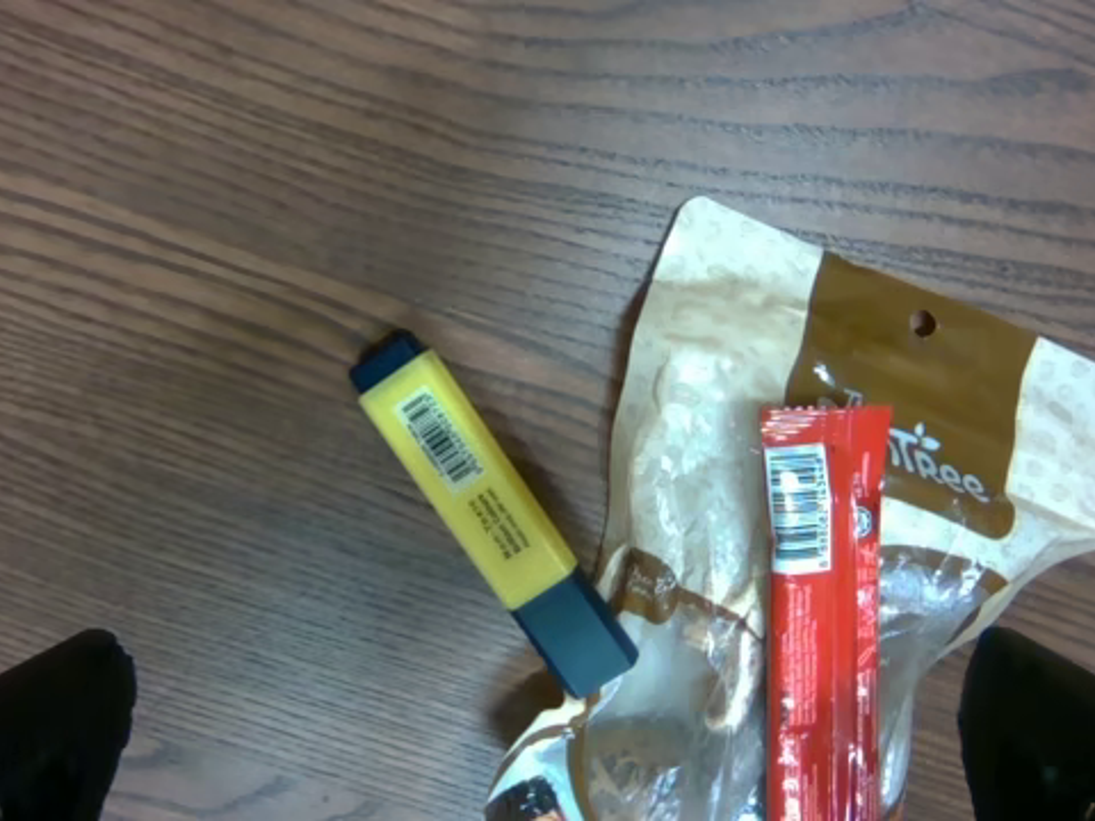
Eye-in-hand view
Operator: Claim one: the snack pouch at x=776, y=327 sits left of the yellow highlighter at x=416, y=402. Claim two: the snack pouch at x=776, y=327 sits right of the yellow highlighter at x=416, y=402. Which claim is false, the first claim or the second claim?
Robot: the first claim
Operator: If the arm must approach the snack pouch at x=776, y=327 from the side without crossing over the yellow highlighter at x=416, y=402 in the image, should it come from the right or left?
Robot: right
